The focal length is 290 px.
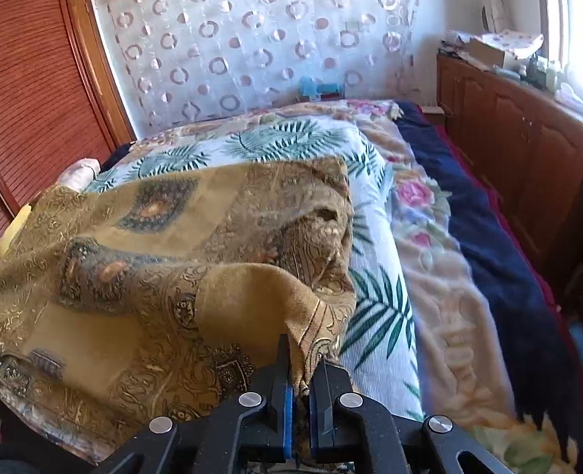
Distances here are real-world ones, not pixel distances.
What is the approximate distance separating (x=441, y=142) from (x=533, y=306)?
2.339 feet

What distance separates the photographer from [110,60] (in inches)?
65.91

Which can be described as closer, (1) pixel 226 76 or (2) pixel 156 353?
(2) pixel 156 353

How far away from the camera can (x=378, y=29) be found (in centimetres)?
156.0

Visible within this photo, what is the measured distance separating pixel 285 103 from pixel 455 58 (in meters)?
1.255

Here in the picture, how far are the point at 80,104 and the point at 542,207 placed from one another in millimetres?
2118

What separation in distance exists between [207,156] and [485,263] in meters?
0.559

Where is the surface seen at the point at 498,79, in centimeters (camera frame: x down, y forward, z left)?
(-85.1, 103.7, -102.5)

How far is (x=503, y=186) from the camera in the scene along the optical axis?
1.213 m

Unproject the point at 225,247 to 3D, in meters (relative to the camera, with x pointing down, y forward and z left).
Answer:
(0.009, 0.260, 0.060)

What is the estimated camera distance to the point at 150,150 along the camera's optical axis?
4.067 feet

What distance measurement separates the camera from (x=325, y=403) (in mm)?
73

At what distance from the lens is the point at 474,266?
503 mm

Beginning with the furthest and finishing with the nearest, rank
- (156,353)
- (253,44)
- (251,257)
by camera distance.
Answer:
(253,44) → (251,257) → (156,353)

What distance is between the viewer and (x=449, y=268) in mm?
507

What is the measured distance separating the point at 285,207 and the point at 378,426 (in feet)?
0.777

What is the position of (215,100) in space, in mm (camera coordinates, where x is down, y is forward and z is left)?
(-1047, 1982, 573)

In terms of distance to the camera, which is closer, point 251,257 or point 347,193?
point 251,257

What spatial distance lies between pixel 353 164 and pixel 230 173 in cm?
15.3

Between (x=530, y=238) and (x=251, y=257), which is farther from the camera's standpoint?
(x=530, y=238)

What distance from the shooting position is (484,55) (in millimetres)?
1146

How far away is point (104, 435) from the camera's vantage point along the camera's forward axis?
13.3 centimetres

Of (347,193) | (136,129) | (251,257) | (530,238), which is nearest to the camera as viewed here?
(251,257)
